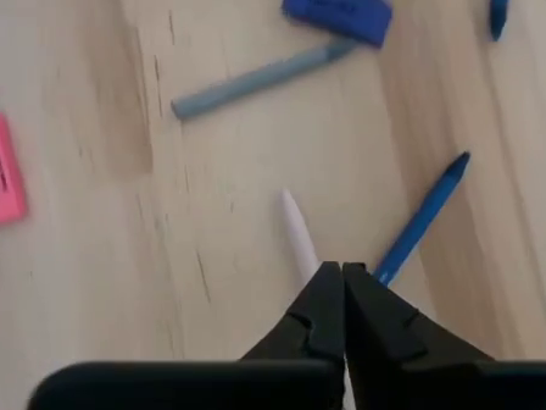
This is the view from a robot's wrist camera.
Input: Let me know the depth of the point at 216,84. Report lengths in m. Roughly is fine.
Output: 0.19
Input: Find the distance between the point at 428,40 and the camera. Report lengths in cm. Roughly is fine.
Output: 18
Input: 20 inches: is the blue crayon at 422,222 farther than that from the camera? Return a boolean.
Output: false
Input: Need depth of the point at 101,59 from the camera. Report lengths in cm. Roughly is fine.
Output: 19
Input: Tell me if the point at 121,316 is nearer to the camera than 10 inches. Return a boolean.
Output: true
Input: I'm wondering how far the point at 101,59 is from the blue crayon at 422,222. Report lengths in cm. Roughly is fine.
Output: 17
